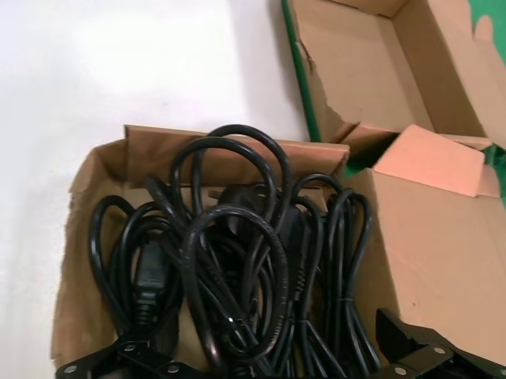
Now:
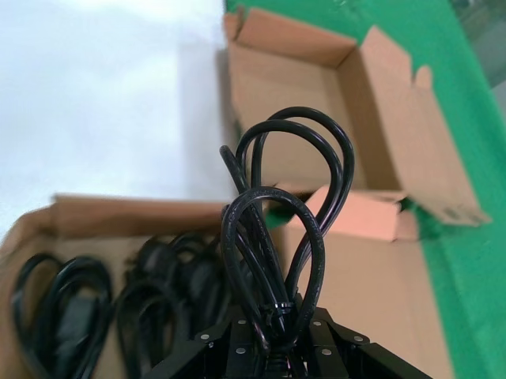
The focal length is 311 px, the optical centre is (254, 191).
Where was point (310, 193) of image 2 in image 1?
[395, 133]
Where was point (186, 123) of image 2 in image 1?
[245, 70]
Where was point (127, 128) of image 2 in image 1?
[185, 74]
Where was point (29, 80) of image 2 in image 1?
[80, 24]
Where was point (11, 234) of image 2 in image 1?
[83, 168]
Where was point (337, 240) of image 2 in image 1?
[418, 192]
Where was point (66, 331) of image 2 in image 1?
[144, 281]
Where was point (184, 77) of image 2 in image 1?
[238, 24]
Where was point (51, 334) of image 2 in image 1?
[129, 284]
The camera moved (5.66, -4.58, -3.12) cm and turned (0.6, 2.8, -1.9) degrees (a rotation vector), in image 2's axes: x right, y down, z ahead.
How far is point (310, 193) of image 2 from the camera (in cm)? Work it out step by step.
Match in image 1: (395, 133)
Lens distortion: small
Without the rotation = (395, 133) rotated by (-0.6, -2.8, 1.9) degrees = (379, 142)
Parallax in x = 379 − 310 = 69 px
Pixels from centre = 379 − 254 = 125 px
Depth = (focal length × move right − pixels from centre × move ahead) ÷ parallax = (311 × 5.66 − 125 × (-3.12)) ÷ 69 = (1760.26 − (-390)) ÷ 69 = 2150.26 ÷ 69 = 31.2 cm
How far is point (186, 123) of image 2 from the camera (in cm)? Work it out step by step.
Match in image 1: (245, 70)
Lens distortion: small
Without the rotation = (245, 70) rotated by (-0.6, -2.8, 1.9) degrees = (234, 73)
Parallax in y = 73 − 123 = -50 px
Pixels from centre = 73 − 191 = -118 px
Depth = (focal length × move down − pixels from centre × move ahead) ÷ parallax = (311 × (-4.58) − (-118) × (-3.12)) ÷ (-50) = (-1424.38 − 368.16) ÷ (-50) = -1792.54 ÷ (-50) = 35.9 cm
